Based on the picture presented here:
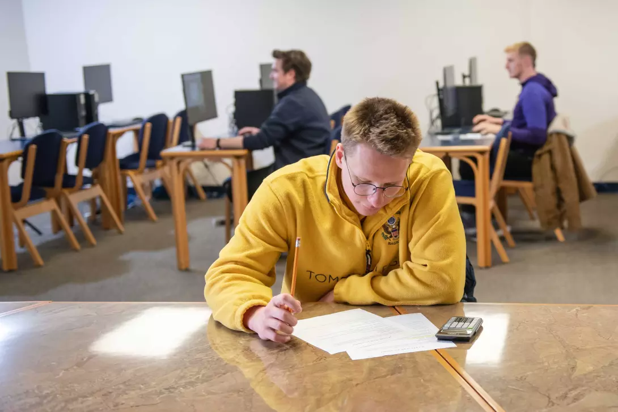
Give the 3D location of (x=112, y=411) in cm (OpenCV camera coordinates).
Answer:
(-30, 31, 103)

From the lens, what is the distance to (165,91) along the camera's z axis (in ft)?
21.8

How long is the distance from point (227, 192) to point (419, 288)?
3076mm

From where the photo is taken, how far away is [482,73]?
614 centimetres

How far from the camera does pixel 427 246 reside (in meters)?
1.53

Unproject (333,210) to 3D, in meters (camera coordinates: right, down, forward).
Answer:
(0.06, 0.01, 1.58)

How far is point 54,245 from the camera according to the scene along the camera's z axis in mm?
4793

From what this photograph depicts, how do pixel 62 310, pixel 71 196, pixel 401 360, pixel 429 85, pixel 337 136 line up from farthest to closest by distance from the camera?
pixel 429 85 > pixel 71 196 > pixel 337 136 > pixel 62 310 > pixel 401 360

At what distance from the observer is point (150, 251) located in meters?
4.54

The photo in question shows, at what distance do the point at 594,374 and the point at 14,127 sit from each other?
19.5ft

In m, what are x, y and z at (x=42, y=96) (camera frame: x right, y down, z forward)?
(-2.28, -0.94, 5.76)

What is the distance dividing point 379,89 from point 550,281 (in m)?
3.17

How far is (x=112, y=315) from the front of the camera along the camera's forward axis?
1.46m

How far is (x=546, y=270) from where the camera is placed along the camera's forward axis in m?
3.79

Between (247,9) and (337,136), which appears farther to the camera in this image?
(247,9)

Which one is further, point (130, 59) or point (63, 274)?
point (130, 59)

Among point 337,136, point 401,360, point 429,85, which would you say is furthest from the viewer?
point 429,85

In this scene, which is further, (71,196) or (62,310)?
(71,196)

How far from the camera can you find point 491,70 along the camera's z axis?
6.09 m

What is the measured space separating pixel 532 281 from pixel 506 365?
103 inches

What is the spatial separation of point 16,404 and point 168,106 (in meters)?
5.83

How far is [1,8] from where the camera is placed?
256 inches

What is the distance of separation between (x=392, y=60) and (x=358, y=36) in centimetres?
39
